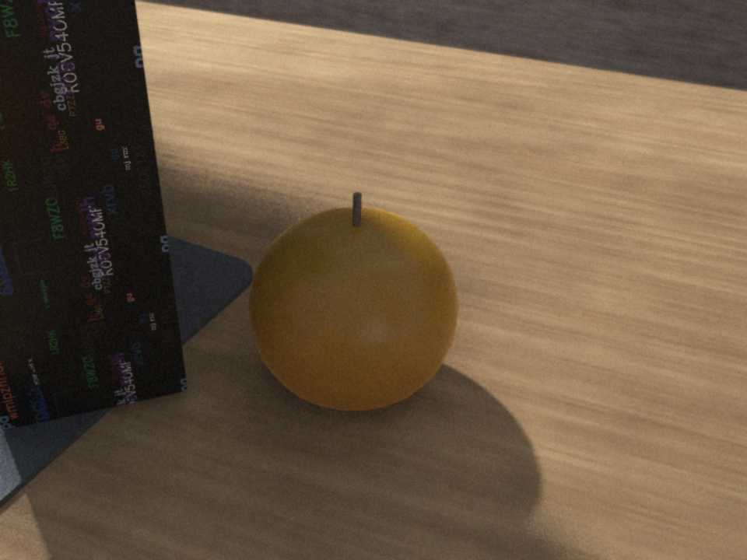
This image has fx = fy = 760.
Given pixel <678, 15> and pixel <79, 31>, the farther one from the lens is pixel <678, 15>.
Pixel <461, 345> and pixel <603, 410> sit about 5.4 centimetres from each other.
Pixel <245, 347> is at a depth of 27.2 centimetres.
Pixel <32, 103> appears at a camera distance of 18.2 centimetres.
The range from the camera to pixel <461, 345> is 27.7 centimetres.
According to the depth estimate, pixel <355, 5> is 266.0 centimetres from the camera.
